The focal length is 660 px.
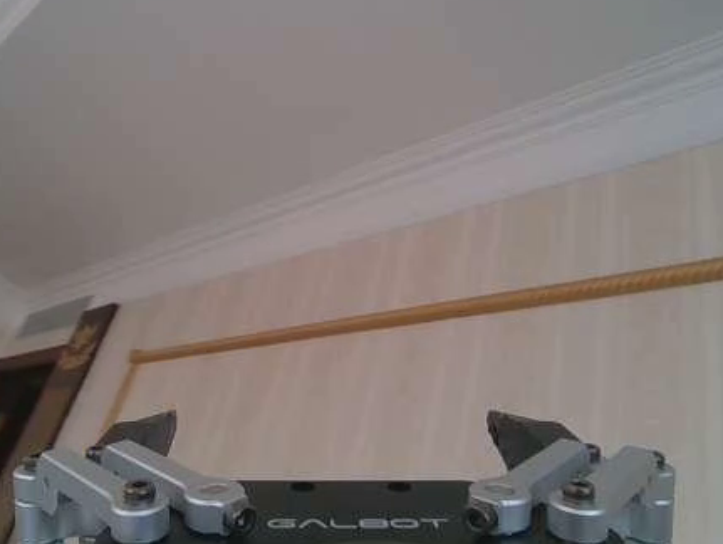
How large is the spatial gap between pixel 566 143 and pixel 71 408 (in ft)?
6.664

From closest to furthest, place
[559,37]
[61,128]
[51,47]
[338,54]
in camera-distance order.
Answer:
[559,37], [338,54], [51,47], [61,128]

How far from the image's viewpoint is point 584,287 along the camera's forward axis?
134.8cm

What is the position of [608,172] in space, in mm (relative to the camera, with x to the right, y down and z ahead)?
(532, -217, 1472)

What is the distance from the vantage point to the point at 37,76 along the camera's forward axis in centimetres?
195.1

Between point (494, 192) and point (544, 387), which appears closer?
point (544, 387)

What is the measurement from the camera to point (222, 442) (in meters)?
1.774

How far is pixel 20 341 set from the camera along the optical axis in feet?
10.781

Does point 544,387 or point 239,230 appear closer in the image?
point 544,387

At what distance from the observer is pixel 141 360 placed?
7.620ft

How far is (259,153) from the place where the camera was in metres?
2.031

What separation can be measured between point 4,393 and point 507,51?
2.907 m

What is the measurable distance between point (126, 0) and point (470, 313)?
116.1 cm

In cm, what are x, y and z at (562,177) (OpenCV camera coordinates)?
(45.8, -21.8, 155.0)

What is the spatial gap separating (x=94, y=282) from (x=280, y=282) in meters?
1.385

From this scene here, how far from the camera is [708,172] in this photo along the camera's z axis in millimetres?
1320

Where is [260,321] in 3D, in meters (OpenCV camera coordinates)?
(-0.308, 0.151, 1.983)

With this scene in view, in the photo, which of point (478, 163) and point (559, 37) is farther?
point (478, 163)

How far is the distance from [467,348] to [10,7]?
161.7cm

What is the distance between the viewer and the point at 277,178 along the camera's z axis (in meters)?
2.118

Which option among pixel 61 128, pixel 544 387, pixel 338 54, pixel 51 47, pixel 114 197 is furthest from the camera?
pixel 114 197

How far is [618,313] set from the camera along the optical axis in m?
1.272

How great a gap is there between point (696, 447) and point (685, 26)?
84.1 centimetres
